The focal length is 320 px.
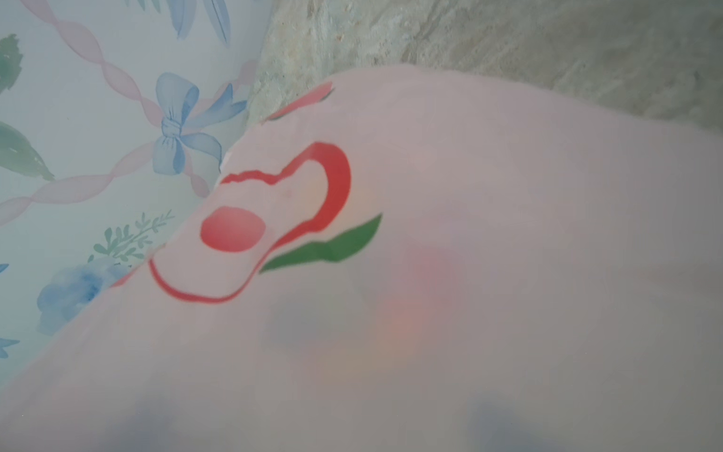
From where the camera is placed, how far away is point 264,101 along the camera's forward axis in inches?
17.07

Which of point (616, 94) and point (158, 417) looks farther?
point (616, 94)

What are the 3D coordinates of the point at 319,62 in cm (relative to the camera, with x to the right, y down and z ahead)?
(-5.1, -17.7, 36.7)

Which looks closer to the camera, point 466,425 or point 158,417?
point 158,417

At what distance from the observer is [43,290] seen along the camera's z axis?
1.370ft

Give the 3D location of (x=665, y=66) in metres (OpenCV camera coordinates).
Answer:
(0.162, -0.080, 0.193)

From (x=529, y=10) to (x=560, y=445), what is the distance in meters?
0.24

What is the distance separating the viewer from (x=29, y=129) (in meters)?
0.34

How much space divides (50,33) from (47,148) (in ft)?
0.42

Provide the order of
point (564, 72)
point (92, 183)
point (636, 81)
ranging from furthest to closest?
point (92, 183)
point (564, 72)
point (636, 81)

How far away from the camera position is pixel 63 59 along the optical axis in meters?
0.35

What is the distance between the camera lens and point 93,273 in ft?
1.51

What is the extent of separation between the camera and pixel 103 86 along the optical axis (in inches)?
15.13

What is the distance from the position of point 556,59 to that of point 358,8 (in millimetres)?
202

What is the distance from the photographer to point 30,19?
0.32 m

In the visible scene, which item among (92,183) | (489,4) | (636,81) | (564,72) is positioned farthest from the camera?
(92,183)

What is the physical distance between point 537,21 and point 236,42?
0.43m

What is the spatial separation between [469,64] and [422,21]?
6.5 centimetres

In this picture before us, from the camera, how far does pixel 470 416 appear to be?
5.86 inches

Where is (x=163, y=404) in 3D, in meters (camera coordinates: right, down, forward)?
(-0.119, 0.100, 0.177)

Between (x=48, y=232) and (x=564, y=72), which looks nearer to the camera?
(x=564, y=72)

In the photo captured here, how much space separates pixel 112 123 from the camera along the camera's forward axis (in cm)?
40.5

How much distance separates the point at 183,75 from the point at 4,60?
0.634 ft
